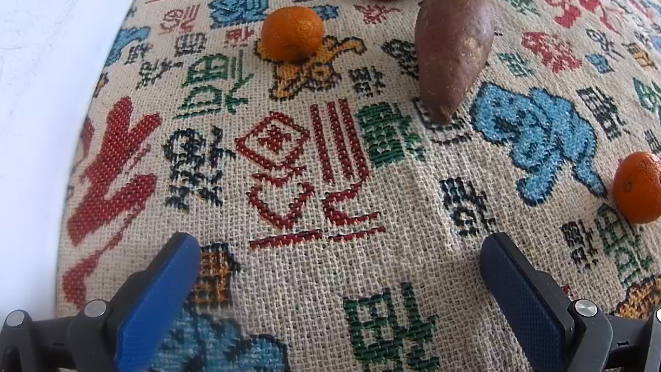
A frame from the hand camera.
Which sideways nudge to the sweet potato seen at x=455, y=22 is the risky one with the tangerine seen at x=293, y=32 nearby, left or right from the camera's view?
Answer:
left
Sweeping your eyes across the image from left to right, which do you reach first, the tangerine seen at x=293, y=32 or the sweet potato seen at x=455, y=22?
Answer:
the tangerine
